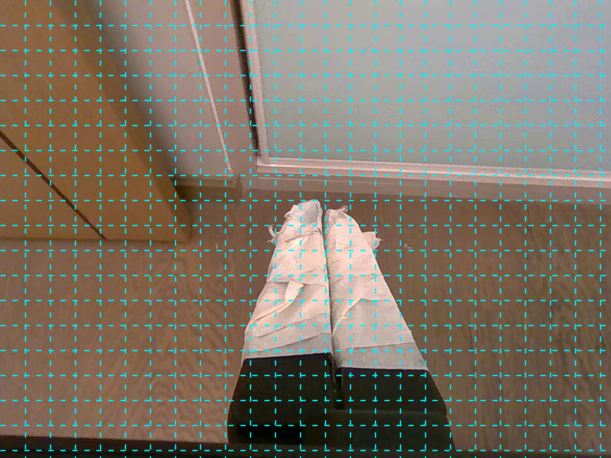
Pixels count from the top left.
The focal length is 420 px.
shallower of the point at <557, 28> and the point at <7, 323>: the point at <557, 28>
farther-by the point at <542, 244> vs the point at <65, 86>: 377 mm
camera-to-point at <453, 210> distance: 804 mm
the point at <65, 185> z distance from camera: 565 mm
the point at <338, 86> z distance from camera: 590 mm
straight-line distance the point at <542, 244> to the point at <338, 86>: 487 mm
